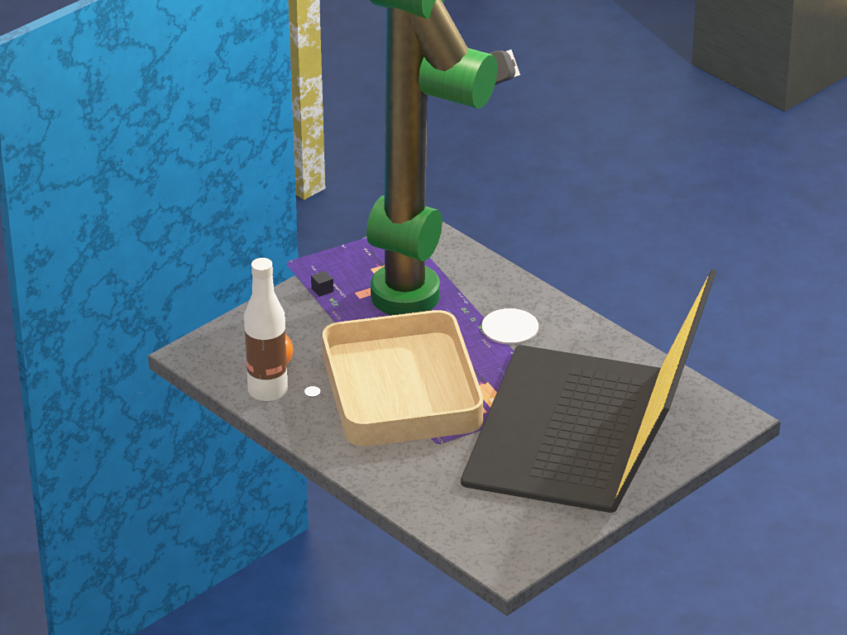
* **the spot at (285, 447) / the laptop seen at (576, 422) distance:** 0.4 m.
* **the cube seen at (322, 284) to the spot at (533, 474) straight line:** 0.6 m.
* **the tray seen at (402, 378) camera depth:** 4.4 m.
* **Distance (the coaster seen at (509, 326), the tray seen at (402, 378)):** 0.2 m.
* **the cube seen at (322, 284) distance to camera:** 4.6 m.
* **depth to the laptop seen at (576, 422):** 4.3 m.
